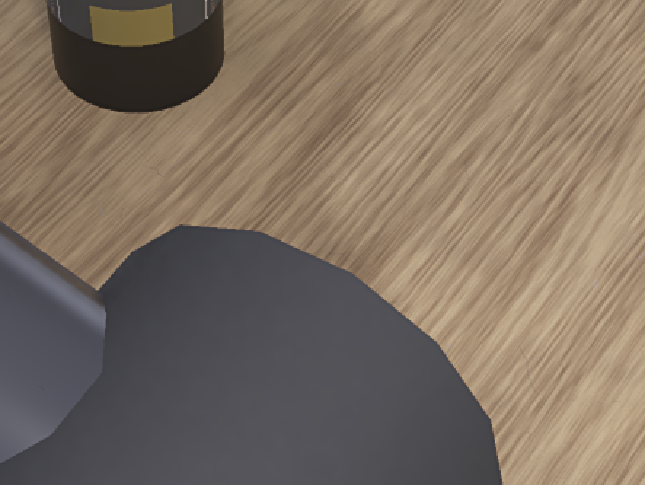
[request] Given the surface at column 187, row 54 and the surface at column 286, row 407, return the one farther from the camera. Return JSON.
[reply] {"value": "surface at column 187, row 54"}
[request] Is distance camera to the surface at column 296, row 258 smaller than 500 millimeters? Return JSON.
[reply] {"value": true}
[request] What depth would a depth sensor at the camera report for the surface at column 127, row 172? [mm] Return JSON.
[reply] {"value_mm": 777}
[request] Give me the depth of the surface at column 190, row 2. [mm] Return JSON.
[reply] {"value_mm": 764}
